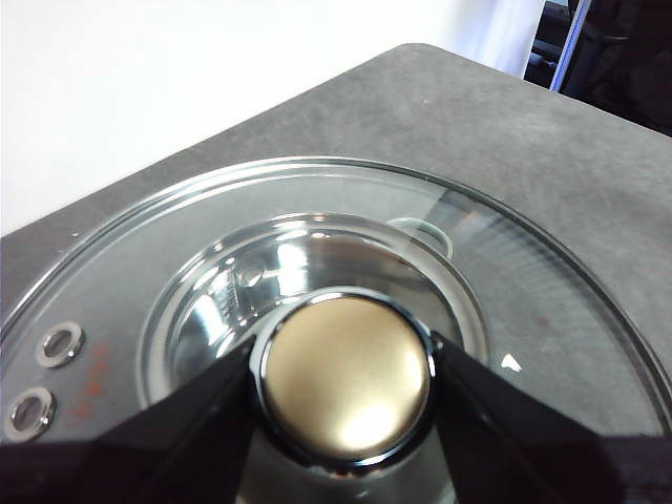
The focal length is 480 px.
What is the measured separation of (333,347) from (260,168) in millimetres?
133

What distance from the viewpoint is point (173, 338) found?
0.573ft

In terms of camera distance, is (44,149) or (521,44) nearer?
(44,149)

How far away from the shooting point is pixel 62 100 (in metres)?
0.55

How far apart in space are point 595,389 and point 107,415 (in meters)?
0.16

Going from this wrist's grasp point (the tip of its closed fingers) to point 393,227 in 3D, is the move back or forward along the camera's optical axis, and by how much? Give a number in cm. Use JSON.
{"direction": "forward", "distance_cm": 6.8}

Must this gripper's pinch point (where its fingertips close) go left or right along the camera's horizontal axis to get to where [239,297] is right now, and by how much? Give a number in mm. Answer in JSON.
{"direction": "left", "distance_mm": 41}

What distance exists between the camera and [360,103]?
817 mm

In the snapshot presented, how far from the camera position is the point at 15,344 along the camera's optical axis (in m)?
0.17

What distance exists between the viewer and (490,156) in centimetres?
71.0

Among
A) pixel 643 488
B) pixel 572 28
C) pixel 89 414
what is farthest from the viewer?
pixel 572 28

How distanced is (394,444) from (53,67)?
592 millimetres

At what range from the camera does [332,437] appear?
0.311ft

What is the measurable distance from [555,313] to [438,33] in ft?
3.40

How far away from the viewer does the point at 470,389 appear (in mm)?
96

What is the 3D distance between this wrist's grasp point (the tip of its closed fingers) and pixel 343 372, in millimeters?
30

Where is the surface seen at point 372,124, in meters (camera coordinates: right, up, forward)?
(0.046, 0.207, 0.769)

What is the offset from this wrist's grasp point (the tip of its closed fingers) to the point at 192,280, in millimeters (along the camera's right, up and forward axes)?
(-58, 16, 52)

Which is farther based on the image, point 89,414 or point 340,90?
point 340,90

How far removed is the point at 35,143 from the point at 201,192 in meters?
0.46

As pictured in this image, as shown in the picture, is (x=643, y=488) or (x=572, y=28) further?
(x=572, y=28)

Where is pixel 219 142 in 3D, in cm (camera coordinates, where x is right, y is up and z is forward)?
(-19.0, 16.9, 73.2)

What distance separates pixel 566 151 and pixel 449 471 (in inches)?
28.11

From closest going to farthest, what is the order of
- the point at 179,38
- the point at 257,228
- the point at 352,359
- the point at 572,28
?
the point at 352,359 → the point at 257,228 → the point at 179,38 → the point at 572,28

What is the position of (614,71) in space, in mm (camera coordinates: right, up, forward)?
(799, 534, 1413)

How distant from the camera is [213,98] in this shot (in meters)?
0.71

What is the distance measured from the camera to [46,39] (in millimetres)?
506
